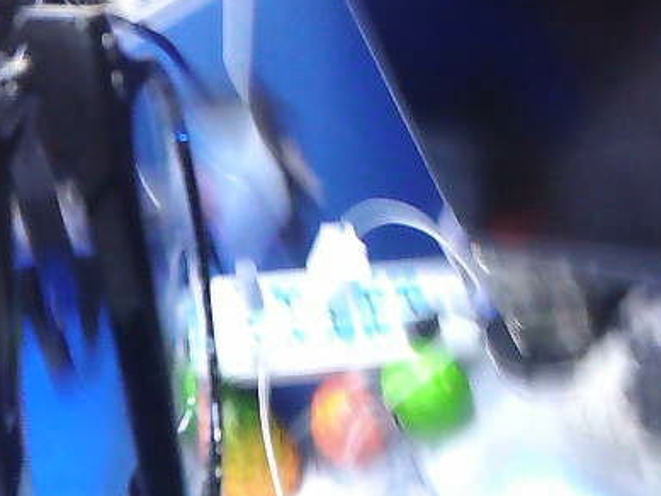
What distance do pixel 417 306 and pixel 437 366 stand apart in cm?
9.1

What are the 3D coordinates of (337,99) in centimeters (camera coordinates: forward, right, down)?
(80.0, 0.7, -15.3)

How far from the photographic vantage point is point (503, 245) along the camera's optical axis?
607 mm

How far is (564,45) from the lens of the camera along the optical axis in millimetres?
437

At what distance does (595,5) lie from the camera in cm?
40.5

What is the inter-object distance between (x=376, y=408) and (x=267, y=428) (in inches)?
4.10

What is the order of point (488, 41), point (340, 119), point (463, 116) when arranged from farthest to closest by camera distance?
point (340, 119)
point (463, 116)
point (488, 41)

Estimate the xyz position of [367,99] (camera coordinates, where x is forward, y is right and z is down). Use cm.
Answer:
(81.9, 3.9, -15.6)

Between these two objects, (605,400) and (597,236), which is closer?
(597,236)

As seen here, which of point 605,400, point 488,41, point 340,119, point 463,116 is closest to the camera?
point 488,41

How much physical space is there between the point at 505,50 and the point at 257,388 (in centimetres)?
39.3

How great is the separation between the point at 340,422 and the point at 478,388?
14.8 centimetres

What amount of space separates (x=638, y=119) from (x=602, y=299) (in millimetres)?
286

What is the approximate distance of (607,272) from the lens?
0.541 metres

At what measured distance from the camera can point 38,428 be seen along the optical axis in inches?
26.77

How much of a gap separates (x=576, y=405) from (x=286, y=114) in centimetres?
38.2

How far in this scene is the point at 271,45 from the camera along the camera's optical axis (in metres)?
0.750

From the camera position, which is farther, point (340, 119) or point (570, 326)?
point (340, 119)

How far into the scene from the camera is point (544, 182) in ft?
1.721

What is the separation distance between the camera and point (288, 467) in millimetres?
742

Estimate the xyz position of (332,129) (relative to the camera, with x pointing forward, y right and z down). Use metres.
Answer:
(0.806, 0.002, -0.123)

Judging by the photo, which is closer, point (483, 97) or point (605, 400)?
point (483, 97)

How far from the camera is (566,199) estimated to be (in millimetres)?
521
